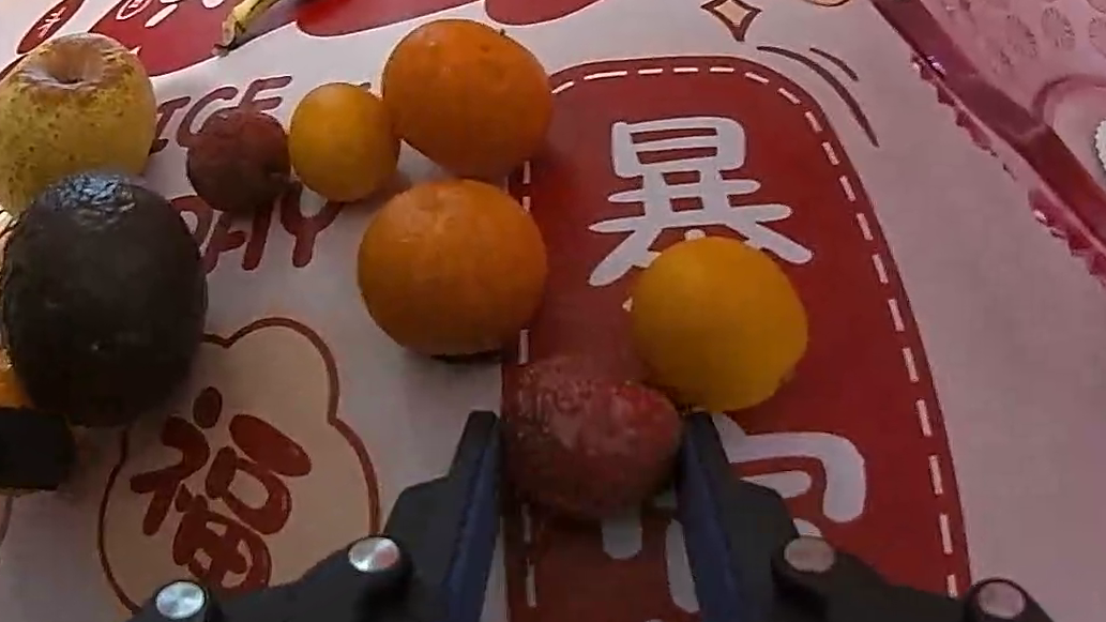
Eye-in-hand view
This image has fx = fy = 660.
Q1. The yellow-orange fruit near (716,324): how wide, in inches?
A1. I'd say 1.3in.

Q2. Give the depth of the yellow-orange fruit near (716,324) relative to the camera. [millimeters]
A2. Roughly 117mm.

